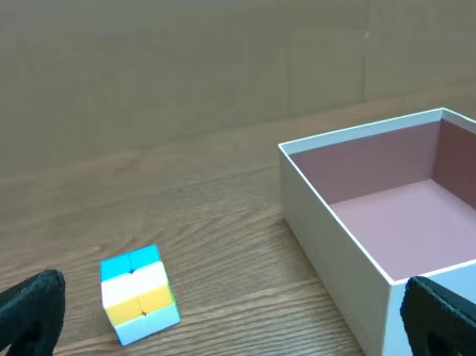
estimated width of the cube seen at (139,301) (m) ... 0.05
